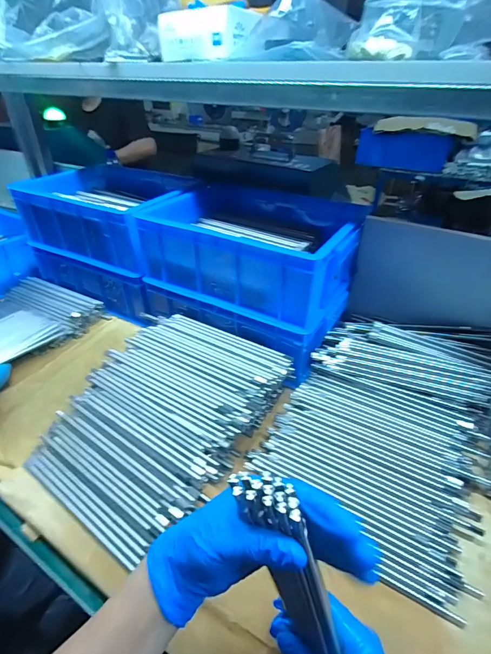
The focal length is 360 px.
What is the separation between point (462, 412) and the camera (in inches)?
19.97

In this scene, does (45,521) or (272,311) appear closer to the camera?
(45,521)

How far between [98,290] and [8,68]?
458 millimetres

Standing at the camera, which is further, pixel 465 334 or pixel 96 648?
pixel 465 334

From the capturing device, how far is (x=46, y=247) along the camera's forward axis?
31.04 inches

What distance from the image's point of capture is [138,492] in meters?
0.447

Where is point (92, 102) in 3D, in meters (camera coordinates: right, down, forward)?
(-0.675, -0.990, 1.578)

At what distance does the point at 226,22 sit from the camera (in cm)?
51.7

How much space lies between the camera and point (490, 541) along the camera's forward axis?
1.342 ft

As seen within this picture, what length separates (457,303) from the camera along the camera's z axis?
0.699 m

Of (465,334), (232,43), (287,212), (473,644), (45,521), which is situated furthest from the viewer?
(287,212)

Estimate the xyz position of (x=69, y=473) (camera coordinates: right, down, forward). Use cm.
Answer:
(-22.8, 19.0, 46.4)

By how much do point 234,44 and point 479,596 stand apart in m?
0.760

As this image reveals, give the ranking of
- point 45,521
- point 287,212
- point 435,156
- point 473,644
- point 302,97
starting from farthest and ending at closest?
point 435,156
point 287,212
point 302,97
point 45,521
point 473,644

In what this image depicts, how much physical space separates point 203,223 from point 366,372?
42.3 centimetres

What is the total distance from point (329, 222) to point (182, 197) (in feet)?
0.946

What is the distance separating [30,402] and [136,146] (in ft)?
4.498

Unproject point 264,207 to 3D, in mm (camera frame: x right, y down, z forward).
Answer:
(38, -244, 730)

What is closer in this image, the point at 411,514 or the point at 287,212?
the point at 411,514

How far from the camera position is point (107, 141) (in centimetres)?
169.7

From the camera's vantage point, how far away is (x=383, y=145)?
6.654 feet

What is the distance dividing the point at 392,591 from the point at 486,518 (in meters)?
0.159

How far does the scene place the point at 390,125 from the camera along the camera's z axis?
1.923 metres
